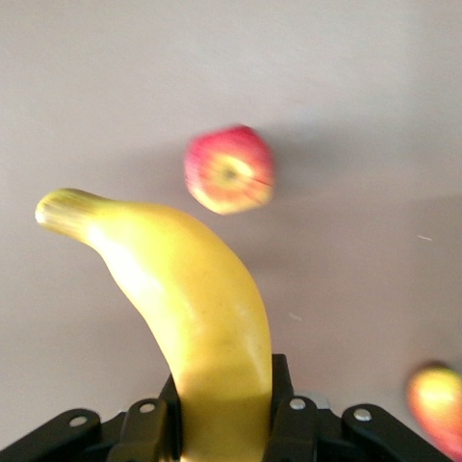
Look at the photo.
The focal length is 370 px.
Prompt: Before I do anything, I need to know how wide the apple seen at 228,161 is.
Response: 66 millimetres.

